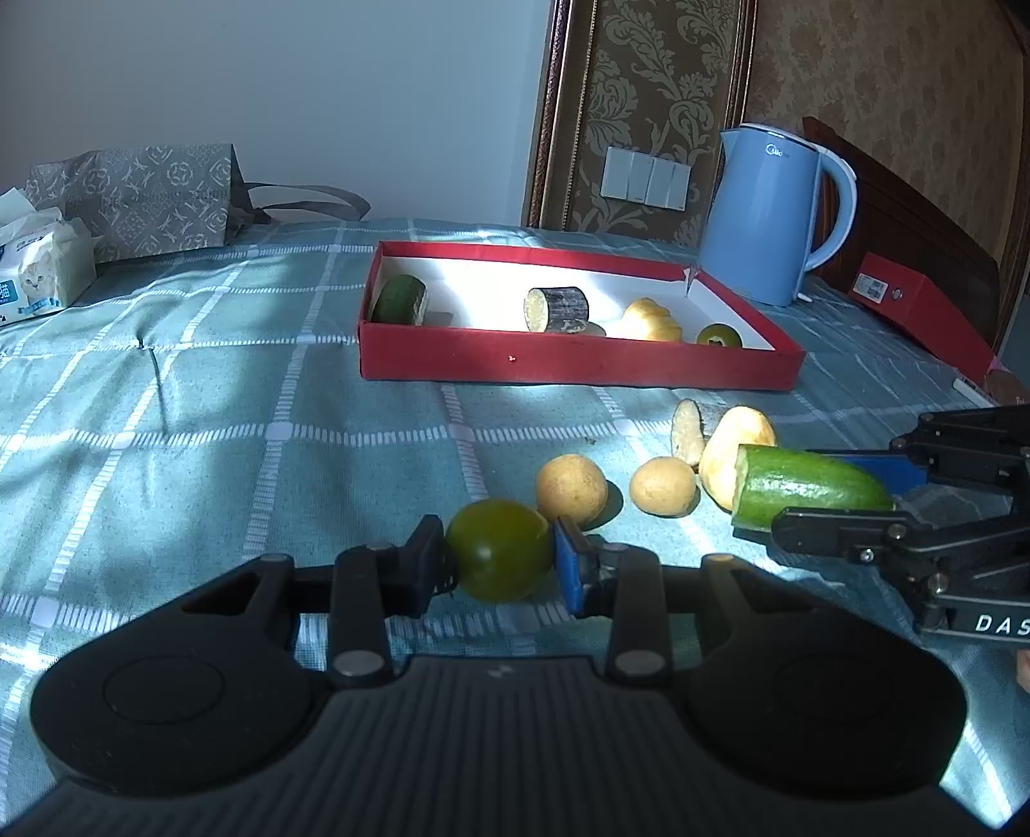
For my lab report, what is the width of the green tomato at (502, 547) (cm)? 2.8
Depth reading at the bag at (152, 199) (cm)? 38.5
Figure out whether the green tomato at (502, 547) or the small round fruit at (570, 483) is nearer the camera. green tomato
